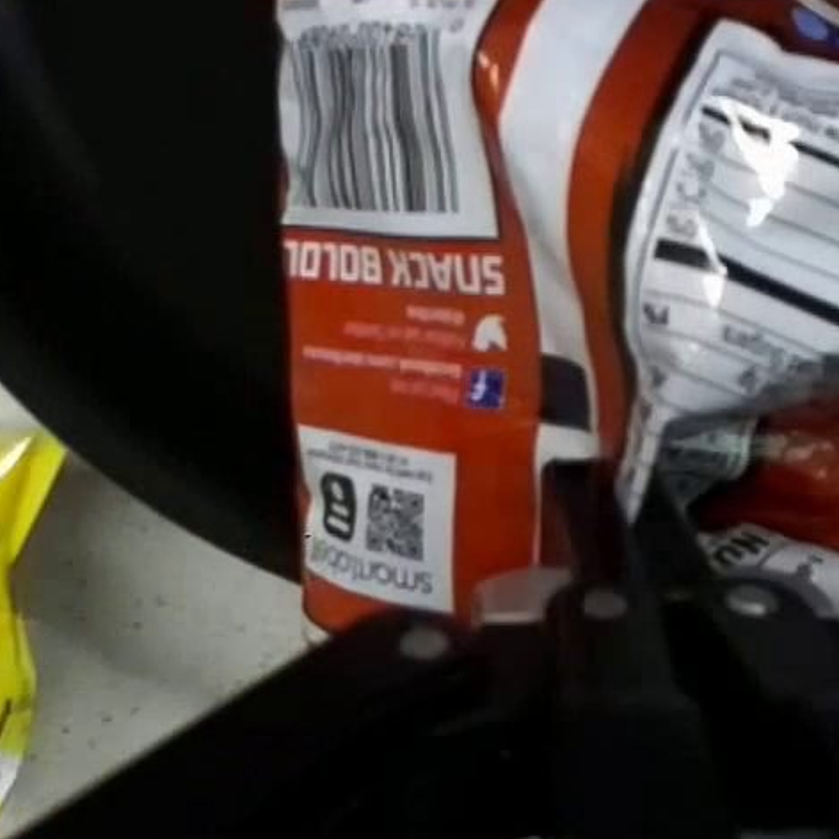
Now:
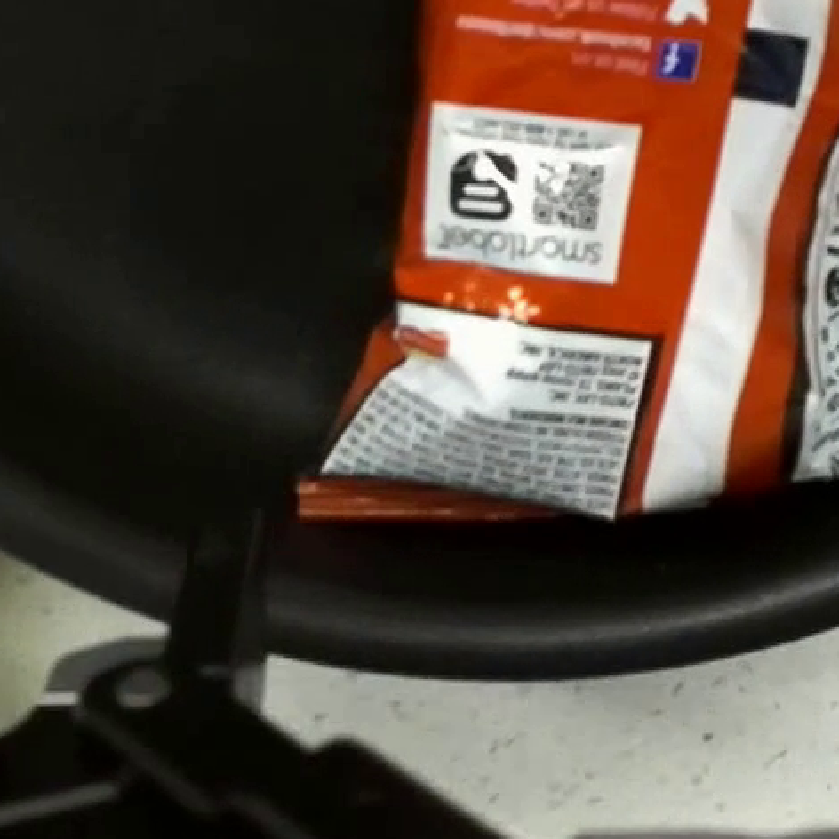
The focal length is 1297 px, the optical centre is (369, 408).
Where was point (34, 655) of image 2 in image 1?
[127, 560]
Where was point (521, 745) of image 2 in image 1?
hidden
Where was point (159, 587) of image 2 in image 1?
[227, 525]
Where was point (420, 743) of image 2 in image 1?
hidden
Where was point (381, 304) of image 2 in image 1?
hidden
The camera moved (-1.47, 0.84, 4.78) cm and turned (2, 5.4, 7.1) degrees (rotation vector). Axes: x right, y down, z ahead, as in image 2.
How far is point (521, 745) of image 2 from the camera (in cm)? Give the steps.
Match in image 1: hidden, so can't triangulate
Depth ≈ 28.5 cm
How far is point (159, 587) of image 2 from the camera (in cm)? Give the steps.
Match in image 1: (227, 525)
Lens distortion: small
Corrected for the turn = (227, 525) rotated by (-2, -5.4, -7.1) degrees = (120, 597)
Shift in x = 120 - 159 = -39 px
Pixels from centre = 120 - 369 = -249 px
Depth = (focal length * move right - pixels from centre * move ahead) / shift = (1297 * (-1.47) - (-249) * 4.78) / (-39) = (-1906.59 - (-1190.22)) / (-39) = -716.37 / (-39) = 18.4 cm
